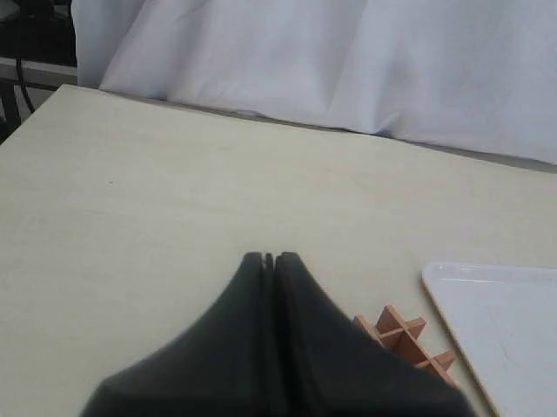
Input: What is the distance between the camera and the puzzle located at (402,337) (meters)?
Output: 0.322
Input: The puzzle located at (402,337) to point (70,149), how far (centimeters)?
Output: 40.5
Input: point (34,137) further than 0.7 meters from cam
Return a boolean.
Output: false
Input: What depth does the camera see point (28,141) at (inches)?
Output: 19.5
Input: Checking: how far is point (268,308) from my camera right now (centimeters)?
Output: 9.6
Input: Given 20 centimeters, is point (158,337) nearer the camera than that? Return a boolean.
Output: false
